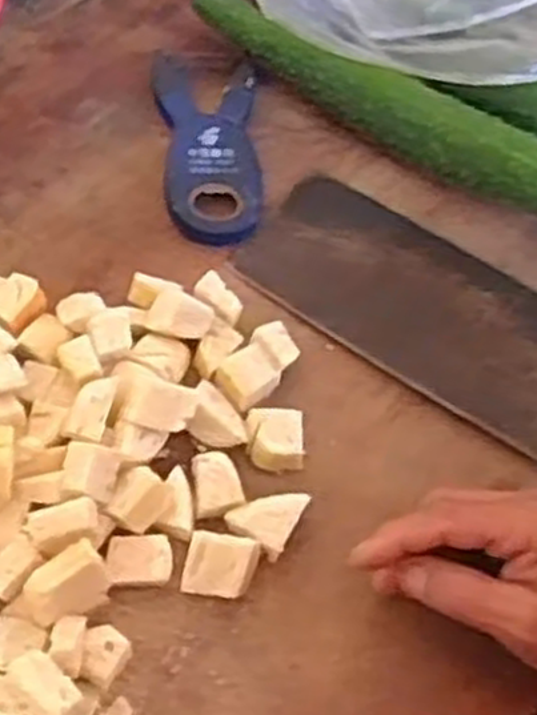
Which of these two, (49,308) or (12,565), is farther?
(49,308)

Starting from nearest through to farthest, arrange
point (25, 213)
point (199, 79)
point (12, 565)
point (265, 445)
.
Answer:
point (12, 565) < point (265, 445) < point (25, 213) < point (199, 79)

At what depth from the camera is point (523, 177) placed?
55.7 centimetres

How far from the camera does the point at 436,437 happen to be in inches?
20.34

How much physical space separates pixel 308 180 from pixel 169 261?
100 mm

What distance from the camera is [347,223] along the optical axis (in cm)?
56.7

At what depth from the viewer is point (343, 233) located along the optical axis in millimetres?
562

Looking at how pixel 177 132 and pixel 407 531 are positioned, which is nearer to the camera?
pixel 407 531

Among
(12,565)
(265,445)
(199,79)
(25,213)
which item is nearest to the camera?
(12,565)

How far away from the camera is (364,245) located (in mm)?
558

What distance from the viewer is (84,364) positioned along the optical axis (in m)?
0.476

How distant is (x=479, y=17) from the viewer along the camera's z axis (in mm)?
604

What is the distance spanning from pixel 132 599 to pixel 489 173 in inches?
11.91

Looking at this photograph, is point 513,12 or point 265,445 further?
point 513,12

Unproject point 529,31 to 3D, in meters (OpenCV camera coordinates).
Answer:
(0.160, -0.200, 0.604)

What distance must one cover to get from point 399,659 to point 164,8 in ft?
1.436

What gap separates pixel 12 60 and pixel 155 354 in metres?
0.248

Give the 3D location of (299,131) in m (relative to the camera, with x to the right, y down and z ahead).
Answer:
(0.019, -0.138, 0.598)

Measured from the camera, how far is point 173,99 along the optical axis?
0.587 meters

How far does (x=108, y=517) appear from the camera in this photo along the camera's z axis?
1.486ft

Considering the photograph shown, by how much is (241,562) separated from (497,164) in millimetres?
265

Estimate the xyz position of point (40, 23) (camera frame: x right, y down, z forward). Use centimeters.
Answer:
(-15.0, -22.1, 63.7)

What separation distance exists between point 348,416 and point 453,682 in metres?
0.134
